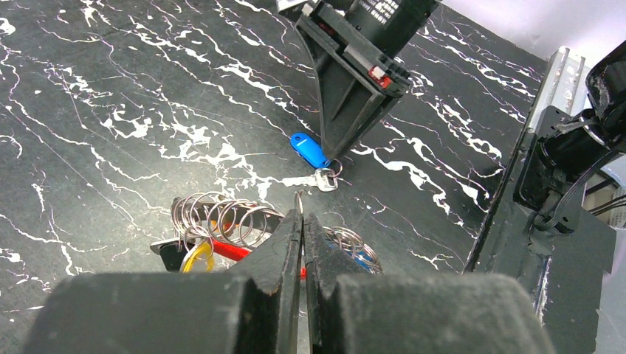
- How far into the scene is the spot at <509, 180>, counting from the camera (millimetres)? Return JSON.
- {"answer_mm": 364}
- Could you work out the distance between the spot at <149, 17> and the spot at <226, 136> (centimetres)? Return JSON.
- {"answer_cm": 20.2}
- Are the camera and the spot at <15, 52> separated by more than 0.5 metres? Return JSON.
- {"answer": false}
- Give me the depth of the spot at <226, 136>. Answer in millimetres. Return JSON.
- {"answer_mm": 313}
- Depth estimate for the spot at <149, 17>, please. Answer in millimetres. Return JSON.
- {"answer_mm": 381}
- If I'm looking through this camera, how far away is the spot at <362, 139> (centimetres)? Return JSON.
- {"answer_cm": 34.9}
